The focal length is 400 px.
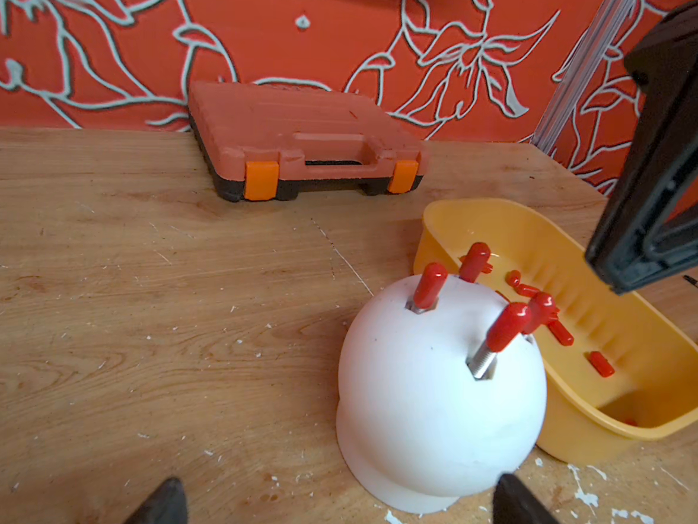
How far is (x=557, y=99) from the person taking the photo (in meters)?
0.843

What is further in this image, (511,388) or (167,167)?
(167,167)

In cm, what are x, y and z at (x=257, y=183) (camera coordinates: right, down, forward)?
(-9.4, -7.6, 41.1)

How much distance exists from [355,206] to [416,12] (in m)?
0.316

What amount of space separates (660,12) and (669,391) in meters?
0.672

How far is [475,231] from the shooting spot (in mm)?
443

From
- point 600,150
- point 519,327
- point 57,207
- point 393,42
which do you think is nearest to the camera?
point 519,327

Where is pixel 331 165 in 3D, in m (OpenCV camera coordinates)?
(-0.020, -0.101, 0.453)

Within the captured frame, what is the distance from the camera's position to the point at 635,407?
34.5 centimetres

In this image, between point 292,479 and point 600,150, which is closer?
point 292,479

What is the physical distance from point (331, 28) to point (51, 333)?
1.591 feet

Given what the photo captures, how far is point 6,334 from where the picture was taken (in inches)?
9.98

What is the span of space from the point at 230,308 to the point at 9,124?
1.199ft

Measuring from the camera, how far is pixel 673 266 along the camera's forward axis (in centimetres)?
13.8

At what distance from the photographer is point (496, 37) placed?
0.690 meters

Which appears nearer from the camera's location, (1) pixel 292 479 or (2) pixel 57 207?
(1) pixel 292 479

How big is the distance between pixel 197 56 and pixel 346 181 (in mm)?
241

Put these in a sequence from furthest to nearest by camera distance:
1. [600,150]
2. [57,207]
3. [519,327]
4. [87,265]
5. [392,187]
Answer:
[600,150]
[392,187]
[57,207]
[87,265]
[519,327]

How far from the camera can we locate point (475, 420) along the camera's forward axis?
183 mm

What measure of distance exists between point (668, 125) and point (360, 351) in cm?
15.0

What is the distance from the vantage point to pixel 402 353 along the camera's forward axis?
0.195 meters

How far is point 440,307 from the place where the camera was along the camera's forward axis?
0.204m

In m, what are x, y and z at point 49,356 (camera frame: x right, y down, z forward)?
(-0.193, 0.057, 0.249)
